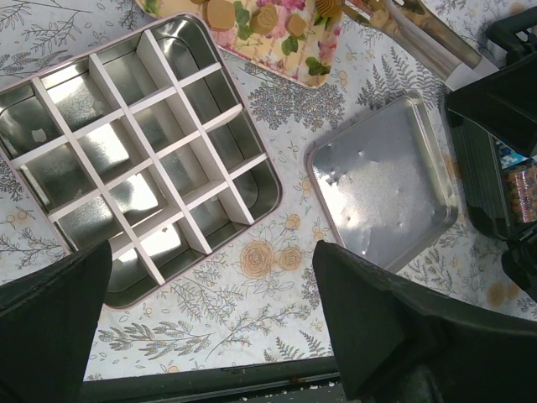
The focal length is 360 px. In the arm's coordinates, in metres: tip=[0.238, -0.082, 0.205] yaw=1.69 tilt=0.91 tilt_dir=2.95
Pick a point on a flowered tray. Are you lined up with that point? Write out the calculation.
Flowered tray: pixel (294, 56)
Where the gripper would land, going straight down: (142, 223)
Offset right in the picture ≈ 0.163 m
Offset up in the picture ≈ 0.172 m
Picture right, in the arm's axes = (cos(yaw), sin(yaw)) = (cos(1.69), sin(1.69)) = (-0.119, 0.993)
Picture up, in the arm's axes = (-sin(yaw), cos(yaw)) = (-0.993, -0.119)
Move = offset right · picture right + offset up · picture up = 0.163 · (-0.119, 0.993) + 0.172 · (-0.993, -0.119) = (-0.190, 0.141) m
New position = tip + move = (0.238, -0.082) + (-0.190, 0.141) = (0.048, 0.059) m
Length of the move = √((-0.190)² + 0.141²) = 0.237 m
Lined up (within 0.02 m)? 0.237 ≥ 0.02, so no
